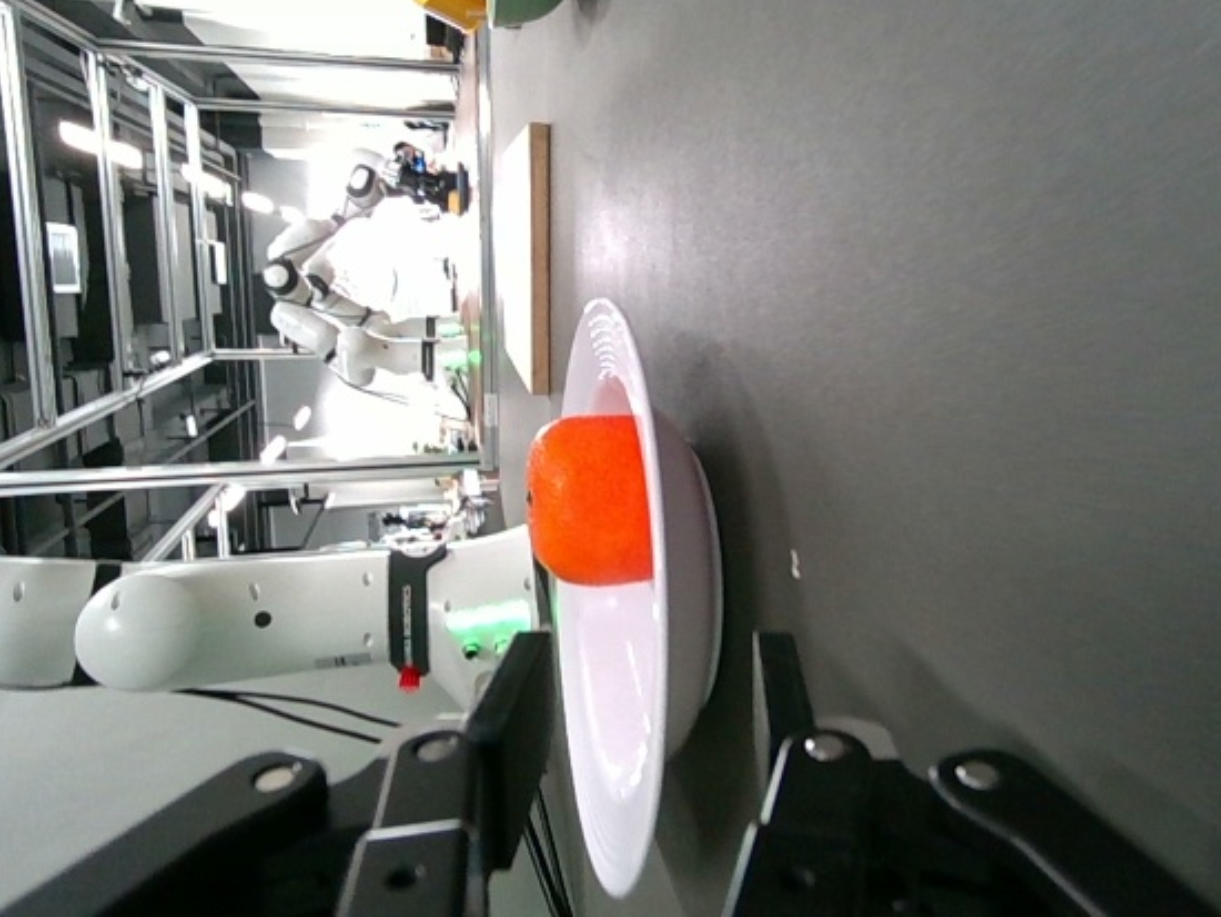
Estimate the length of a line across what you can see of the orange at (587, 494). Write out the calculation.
Real span ≈ 6.0 cm
Edge pixels: (582, 418), (593, 585)
Apparent span = sqrt((593 - 582)^2 + (585 - 418)^2) = 167 px
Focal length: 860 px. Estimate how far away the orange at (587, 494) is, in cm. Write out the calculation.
Distance from the camera = focal length * real span / apparent span = 860 * 6.0 / 167 = 30.9 cm
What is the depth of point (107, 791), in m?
0.860
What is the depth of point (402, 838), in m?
0.091
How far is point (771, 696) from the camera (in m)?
0.133
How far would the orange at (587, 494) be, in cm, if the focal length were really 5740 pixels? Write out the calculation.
Distance from the camera = focal length * real span / apparent span = 5740 * 6.0 / 167 = 206.2 cm
